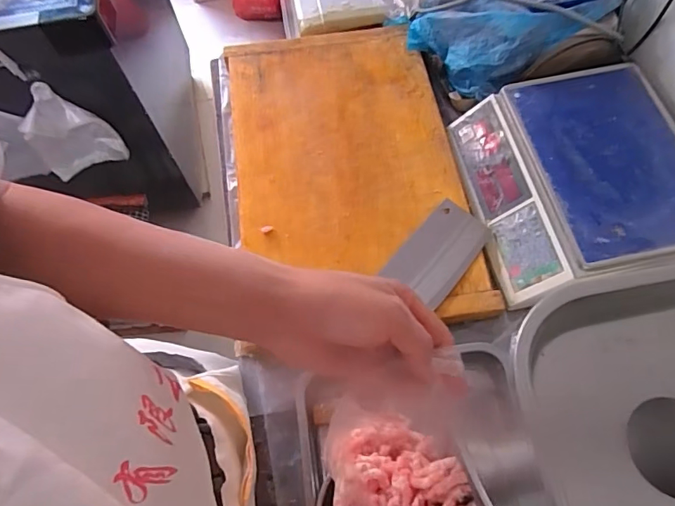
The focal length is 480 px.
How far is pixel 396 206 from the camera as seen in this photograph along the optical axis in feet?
2.46

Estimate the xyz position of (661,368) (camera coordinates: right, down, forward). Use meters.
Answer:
(0.206, 0.074, 0.296)

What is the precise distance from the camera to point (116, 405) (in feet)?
0.91

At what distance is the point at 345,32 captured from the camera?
36.53 inches

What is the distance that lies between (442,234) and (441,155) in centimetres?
15.5

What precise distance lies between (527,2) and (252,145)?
0.50m

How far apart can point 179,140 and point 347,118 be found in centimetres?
135.6

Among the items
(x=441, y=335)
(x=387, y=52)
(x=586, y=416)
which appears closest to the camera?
(x=586, y=416)

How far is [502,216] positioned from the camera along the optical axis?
71.8cm

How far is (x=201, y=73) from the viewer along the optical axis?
2443mm

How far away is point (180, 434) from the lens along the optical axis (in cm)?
33.2

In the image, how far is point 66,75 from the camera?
1.09m

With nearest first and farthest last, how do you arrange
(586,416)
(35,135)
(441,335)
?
(586,416) < (441,335) < (35,135)

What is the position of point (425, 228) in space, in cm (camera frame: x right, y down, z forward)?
(13.4, -3.7, 71.8)

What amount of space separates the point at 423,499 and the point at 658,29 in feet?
2.61

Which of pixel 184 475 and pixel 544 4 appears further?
pixel 544 4

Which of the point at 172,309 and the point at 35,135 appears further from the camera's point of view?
the point at 35,135

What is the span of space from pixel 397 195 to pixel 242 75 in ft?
1.24

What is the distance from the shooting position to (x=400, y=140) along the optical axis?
31.83 inches

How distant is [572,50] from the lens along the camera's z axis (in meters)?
0.76

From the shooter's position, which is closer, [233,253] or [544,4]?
[233,253]

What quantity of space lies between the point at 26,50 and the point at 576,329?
1186 mm

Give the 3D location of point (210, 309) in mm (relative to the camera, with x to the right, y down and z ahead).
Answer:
(-87, 39, 331)
